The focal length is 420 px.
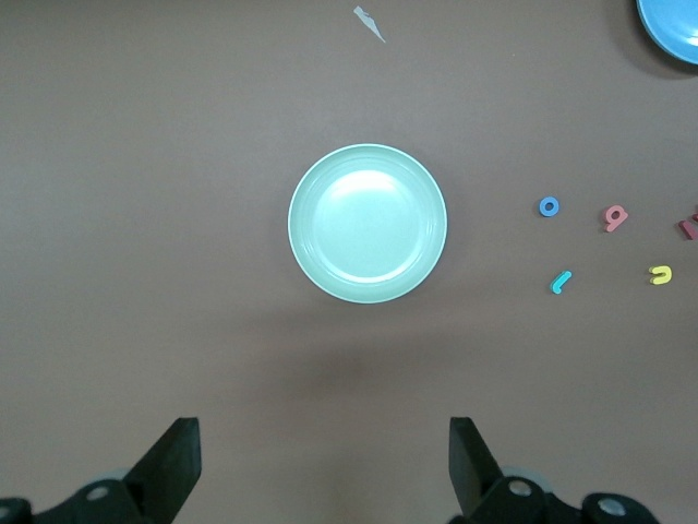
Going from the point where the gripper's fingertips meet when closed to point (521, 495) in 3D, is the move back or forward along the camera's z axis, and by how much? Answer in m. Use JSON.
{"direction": "back", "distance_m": 0.063}

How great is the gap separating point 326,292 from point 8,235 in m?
0.432

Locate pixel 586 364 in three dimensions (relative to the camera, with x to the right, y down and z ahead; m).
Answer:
(0.320, 0.133, 0.575)

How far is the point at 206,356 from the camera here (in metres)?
0.578

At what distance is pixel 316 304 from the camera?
1.859ft

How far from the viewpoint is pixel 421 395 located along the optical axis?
583 mm

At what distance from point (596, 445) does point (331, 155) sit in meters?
0.542

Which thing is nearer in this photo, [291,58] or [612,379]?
[291,58]

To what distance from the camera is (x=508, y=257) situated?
55.5cm

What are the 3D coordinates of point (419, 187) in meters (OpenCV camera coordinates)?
(0.084, -0.100, 0.532)

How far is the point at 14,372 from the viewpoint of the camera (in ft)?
1.919

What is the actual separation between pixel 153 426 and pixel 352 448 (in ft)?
0.933

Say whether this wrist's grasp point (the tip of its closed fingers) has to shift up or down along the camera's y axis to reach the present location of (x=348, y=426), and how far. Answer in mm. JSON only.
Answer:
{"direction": "down", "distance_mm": 161}

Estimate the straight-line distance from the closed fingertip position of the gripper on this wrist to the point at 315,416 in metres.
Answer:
0.451

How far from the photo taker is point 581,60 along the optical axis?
519 mm

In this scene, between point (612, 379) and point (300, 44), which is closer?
point (300, 44)

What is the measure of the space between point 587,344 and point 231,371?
487 millimetres

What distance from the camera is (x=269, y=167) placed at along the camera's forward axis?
542mm

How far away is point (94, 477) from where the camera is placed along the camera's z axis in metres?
0.607

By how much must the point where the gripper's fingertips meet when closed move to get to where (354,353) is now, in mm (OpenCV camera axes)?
(14, 55, 411)

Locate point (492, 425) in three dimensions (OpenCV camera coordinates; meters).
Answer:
(0.196, 0.222, 0.589)

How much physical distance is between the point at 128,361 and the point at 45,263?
171 mm

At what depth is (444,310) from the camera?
566mm

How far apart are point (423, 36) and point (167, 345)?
0.523 m
